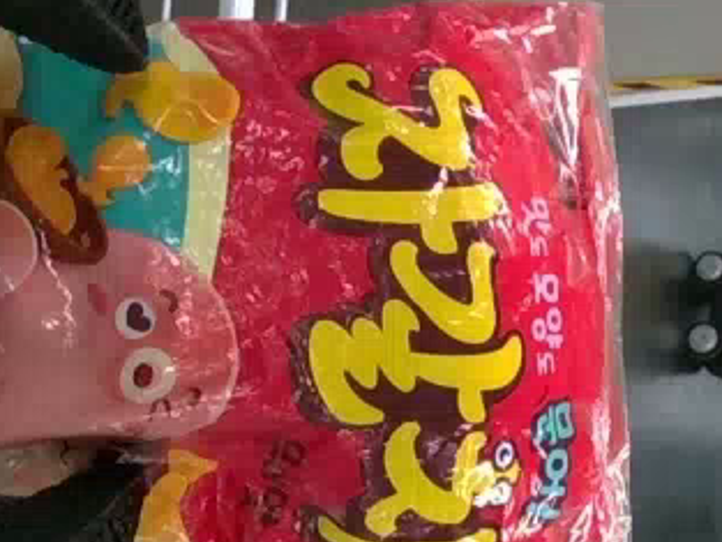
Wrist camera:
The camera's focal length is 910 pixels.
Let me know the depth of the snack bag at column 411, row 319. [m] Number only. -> 0.184
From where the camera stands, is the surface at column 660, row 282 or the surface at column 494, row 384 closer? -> surface at column 494, row 384
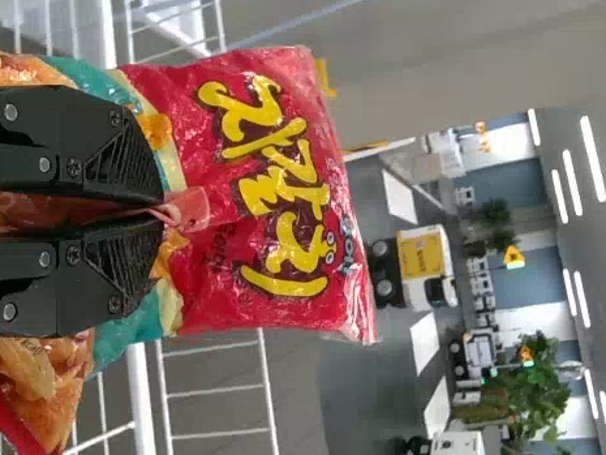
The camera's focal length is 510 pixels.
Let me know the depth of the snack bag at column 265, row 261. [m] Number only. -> 0.232
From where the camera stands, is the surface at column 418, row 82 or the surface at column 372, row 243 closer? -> surface at column 418, row 82
